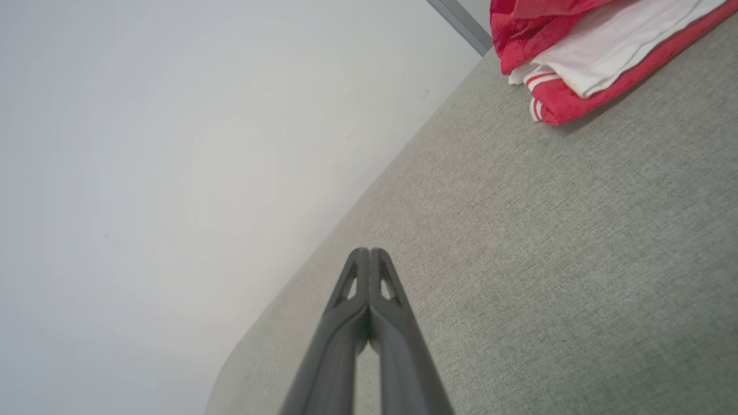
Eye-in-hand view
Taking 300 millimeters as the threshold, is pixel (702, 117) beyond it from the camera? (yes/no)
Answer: No
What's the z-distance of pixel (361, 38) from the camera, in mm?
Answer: Depth: 558 millimeters.
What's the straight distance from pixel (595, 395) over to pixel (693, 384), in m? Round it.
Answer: It's about 0.03 meters.
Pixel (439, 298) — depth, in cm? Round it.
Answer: It's roughly 22 centimeters from the lens.
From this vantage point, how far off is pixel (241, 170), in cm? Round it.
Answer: About 63 centimeters from the camera.
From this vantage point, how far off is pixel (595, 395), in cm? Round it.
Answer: Roughly 13 centimeters from the viewpoint.
